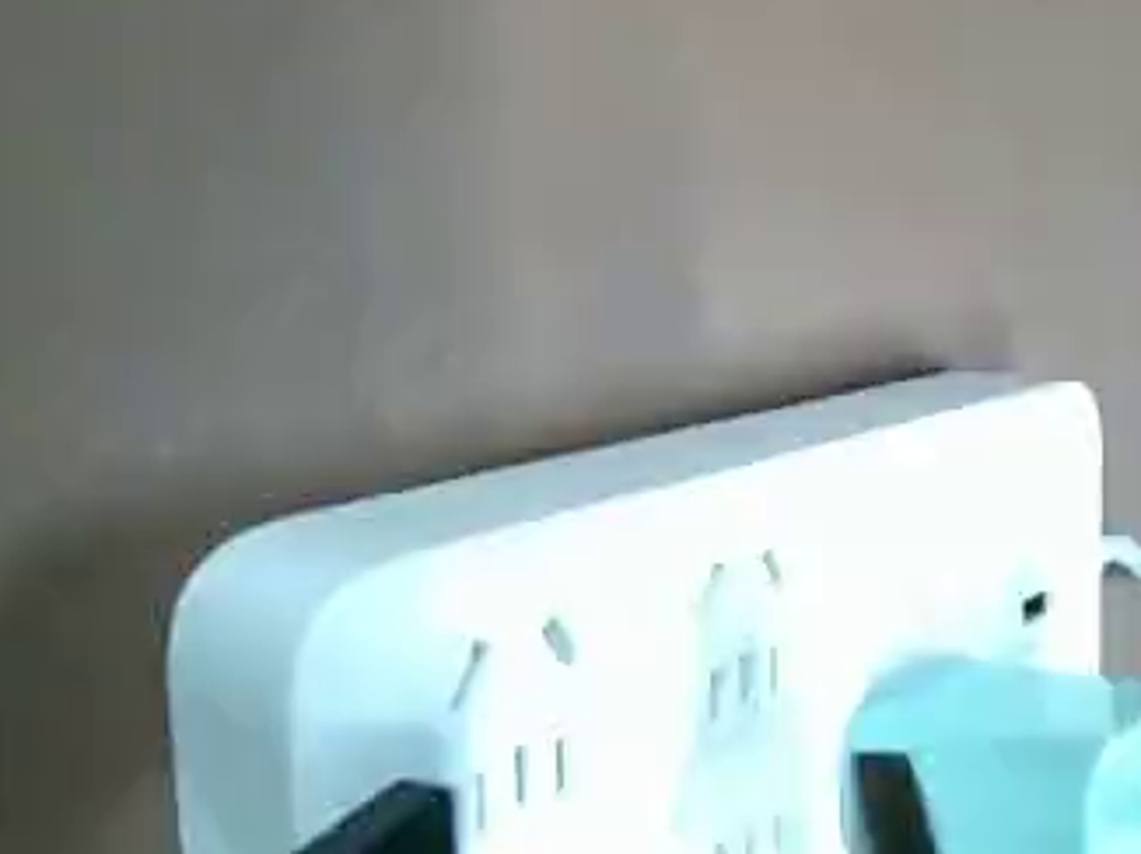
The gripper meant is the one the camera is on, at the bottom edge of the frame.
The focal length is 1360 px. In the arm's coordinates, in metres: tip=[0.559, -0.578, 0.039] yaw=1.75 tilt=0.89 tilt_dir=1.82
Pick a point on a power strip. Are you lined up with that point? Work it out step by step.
Power strip: pixel (680, 670)
Spot straight below the gripper: (550, 780)
Offset right in the picture ~ 0.023 m
Offset up in the picture ~ 0.008 m
Picture right, in the arm's axes = (cos(yaw), sin(yaw)) = (cos(1.75), sin(1.75)) = (-0.178, 0.984)
Picture up, in the arm's axes = (-sin(yaw), cos(yaw)) = (-0.984, -0.178)
Move = offset right * picture right + offset up * picture up = 0.023 * (-0.178, 0.984) + 0.008 * (-0.984, -0.178) = (-0.012, 0.021) m
New position = tip + move = (0.559, -0.578) + (-0.012, 0.021) = (0.547, -0.557) m
Distance to move = sqrt((-0.012)**2 + 0.021**2) = 0.024 m
Lined up (within 0.02 m)? 0.024 >= 0.02, so no
